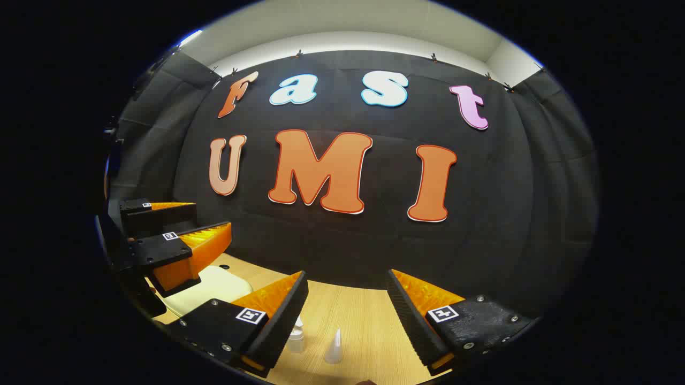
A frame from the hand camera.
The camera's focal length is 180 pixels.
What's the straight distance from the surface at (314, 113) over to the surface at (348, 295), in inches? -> 31.3
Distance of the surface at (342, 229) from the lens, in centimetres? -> 57.5
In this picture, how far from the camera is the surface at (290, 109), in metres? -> 0.598
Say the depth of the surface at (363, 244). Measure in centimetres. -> 56.9
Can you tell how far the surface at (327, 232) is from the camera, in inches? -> 23.1
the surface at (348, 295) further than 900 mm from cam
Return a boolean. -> false
